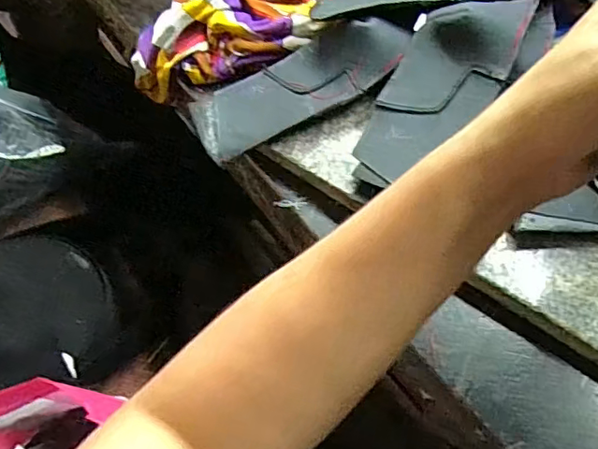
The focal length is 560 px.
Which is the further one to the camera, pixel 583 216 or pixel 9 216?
pixel 9 216

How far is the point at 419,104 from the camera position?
42.8 cm

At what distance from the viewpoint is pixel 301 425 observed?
26.9 centimetres

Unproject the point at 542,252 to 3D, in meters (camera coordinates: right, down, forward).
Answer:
(0.170, 0.019, 0.378)

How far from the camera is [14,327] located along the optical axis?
0.542 metres

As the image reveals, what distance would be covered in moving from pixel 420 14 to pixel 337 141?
0.127m

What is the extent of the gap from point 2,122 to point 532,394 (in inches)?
26.40

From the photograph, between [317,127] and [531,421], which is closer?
[531,421]

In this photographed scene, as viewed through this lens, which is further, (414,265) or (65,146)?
(65,146)

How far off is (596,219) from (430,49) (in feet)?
0.603

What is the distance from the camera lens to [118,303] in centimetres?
67.1

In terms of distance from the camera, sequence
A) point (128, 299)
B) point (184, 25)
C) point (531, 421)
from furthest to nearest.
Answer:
1. point (128, 299)
2. point (184, 25)
3. point (531, 421)

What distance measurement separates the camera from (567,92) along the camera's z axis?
214mm

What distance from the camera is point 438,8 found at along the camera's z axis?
44.2cm

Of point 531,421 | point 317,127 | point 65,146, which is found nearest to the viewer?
point 531,421

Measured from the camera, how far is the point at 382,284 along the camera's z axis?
26.4cm

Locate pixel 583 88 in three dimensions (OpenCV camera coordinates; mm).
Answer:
(113, -54, 211)

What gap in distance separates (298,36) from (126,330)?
38.4 cm

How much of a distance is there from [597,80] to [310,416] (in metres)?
0.194

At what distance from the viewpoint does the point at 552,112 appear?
0.723ft

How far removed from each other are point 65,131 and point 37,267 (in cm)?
23.5

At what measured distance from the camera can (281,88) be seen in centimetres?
48.0

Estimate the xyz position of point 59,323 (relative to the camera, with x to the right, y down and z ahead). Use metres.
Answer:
(-0.236, 0.097, 0.590)
